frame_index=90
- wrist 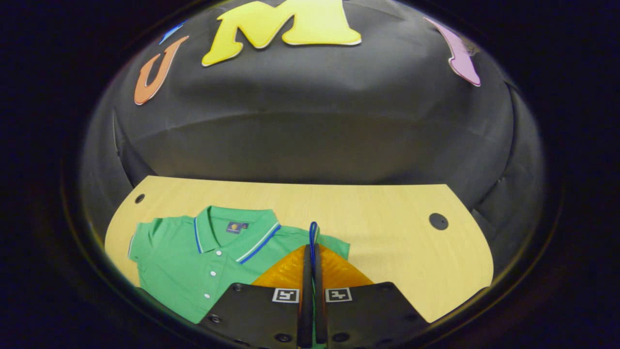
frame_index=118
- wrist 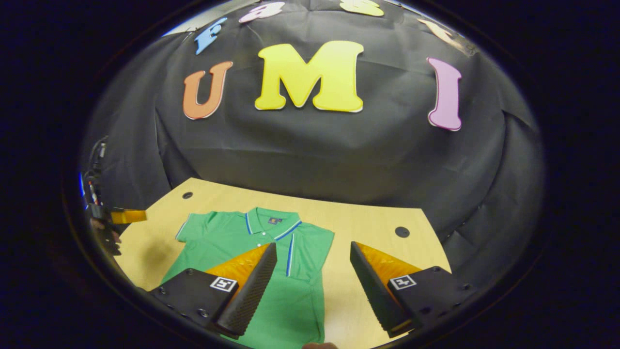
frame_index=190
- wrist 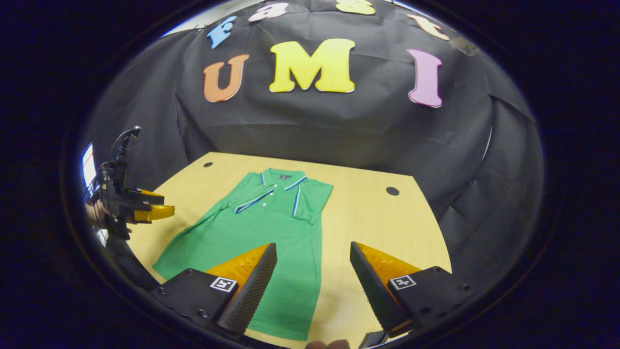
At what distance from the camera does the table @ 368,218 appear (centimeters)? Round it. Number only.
40
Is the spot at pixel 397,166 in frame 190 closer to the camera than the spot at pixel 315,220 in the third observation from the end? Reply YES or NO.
NO
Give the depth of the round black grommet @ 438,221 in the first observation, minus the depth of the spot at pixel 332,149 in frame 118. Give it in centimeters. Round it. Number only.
-23
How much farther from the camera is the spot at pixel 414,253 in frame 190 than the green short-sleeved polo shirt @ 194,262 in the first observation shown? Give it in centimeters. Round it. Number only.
11
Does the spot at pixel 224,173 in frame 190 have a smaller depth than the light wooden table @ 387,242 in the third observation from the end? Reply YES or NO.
NO
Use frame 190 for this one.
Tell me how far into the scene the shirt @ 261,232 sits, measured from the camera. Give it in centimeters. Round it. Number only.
35
